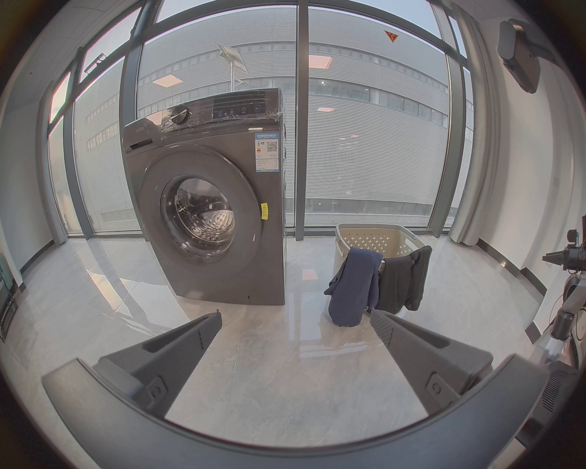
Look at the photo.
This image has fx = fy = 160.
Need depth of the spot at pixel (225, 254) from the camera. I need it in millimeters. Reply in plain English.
The camera sees the spot at pixel (225, 254) at a depth of 568 mm.
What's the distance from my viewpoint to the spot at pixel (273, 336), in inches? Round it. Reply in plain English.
In this image, the depth of the spot at pixel (273, 336) is roughly 23 in.
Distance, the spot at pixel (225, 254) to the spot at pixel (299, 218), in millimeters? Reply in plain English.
The distance separating the spot at pixel (225, 254) and the spot at pixel (299, 218) is roughly 720 mm.
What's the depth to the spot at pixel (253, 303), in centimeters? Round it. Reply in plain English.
Relative to the camera, the spot at pixel (253, 303) sits at a depth of 71 cm.
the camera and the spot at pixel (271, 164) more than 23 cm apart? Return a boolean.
true
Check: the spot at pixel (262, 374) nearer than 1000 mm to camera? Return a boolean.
true
